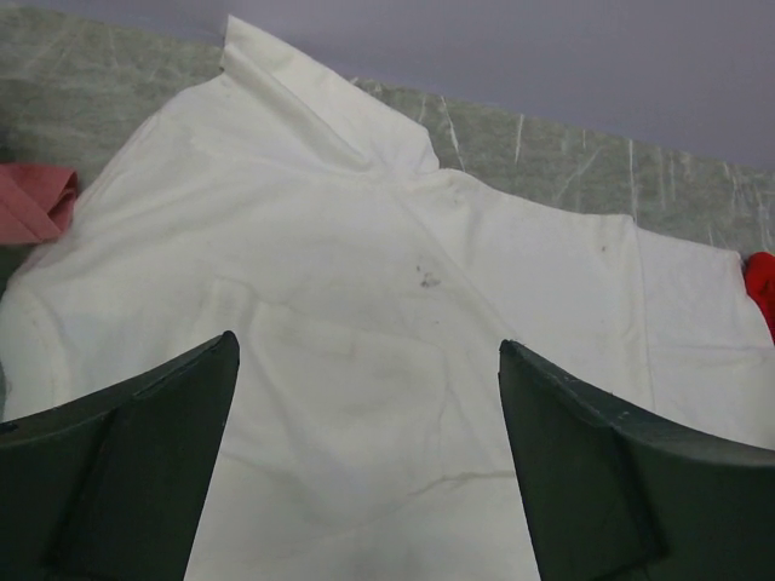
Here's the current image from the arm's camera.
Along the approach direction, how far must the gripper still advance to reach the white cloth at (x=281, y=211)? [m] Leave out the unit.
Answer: 0.184
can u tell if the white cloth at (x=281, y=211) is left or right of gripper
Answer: left
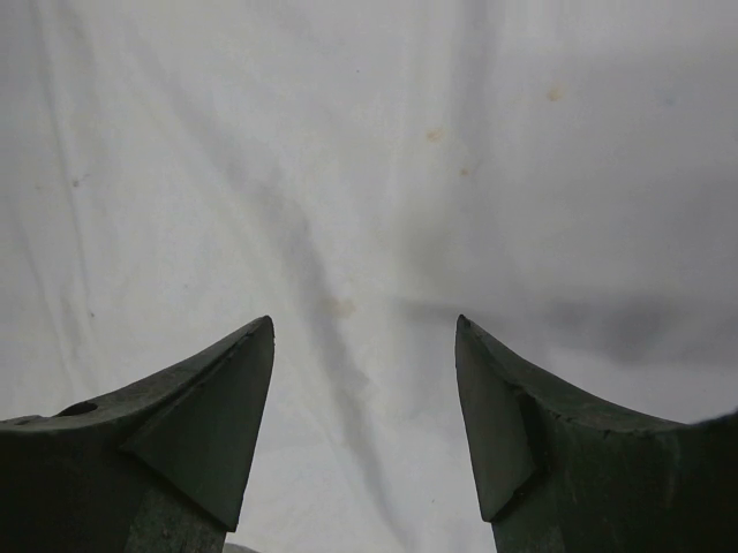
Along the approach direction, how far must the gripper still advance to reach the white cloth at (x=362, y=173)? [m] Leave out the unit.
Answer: 0.083
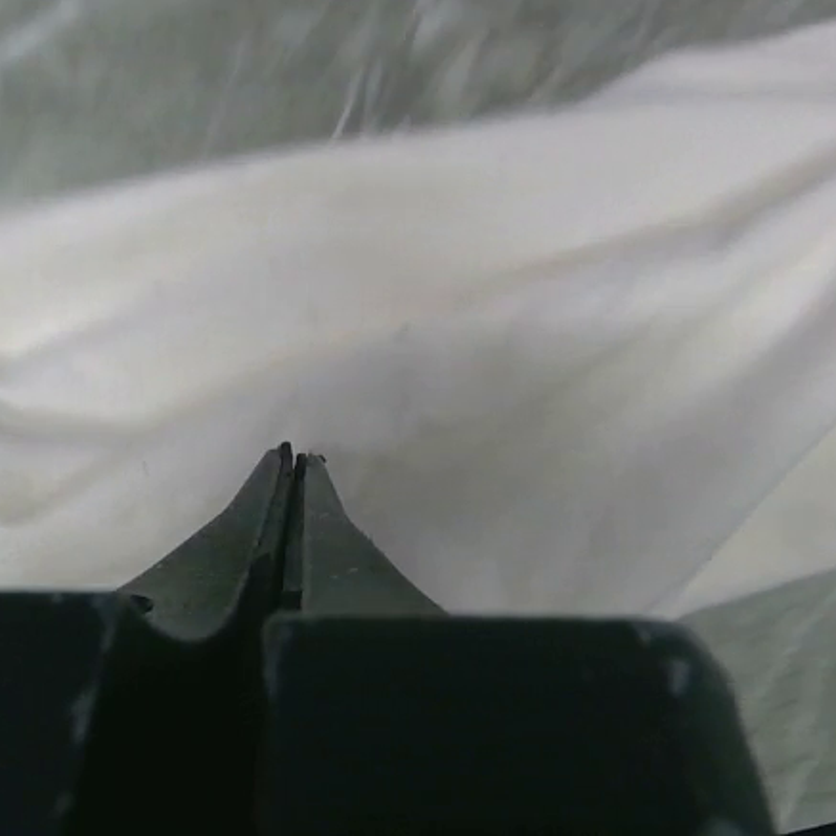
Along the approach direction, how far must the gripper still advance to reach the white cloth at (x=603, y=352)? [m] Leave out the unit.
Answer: 0.074
